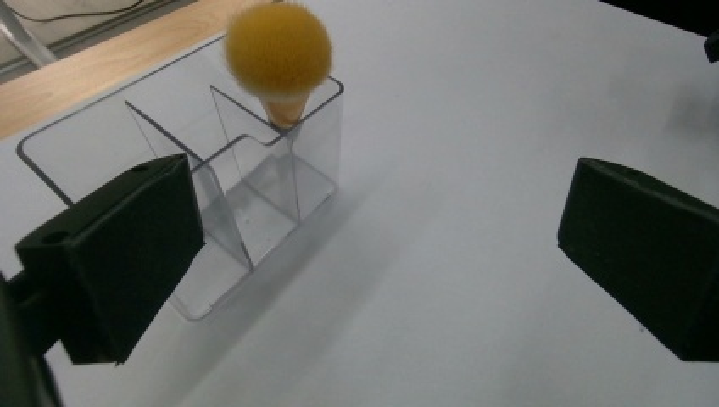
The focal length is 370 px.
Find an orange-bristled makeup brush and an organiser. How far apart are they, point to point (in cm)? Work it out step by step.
Orange-bristled makeup brush: pixel (278, 46), depth ≈ 10.1 cm
Organiser: pixel (180, 111), depth ≈ 18.6 cm
Difference across the image ≈ 6.9 cm
Depth difference = 18.6 - 10.1 = 8.5 cm
Total distance = sqrt(difference across the image^2 + depth difference^2) = sqrt(6.9^2 + 8.5^2) = 10.9 cm
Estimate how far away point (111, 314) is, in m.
0.060
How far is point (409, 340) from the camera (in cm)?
20.4
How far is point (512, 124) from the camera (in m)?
0.311
